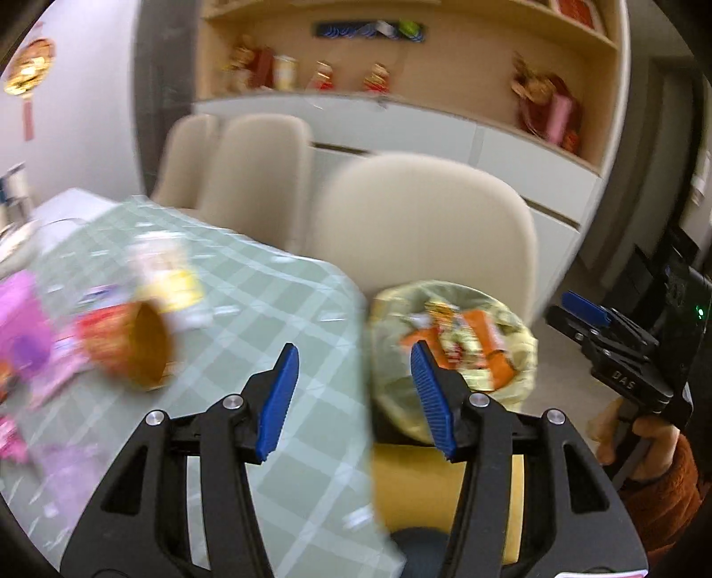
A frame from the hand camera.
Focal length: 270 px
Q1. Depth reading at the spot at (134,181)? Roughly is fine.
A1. Approximately 1423 millimetres.

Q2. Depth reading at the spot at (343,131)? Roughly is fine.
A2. Approximately 804 millimetres.

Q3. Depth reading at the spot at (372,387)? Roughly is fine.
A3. Approximately 306 millimetres.

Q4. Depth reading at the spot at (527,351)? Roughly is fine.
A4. Approximately 315 millimetres.

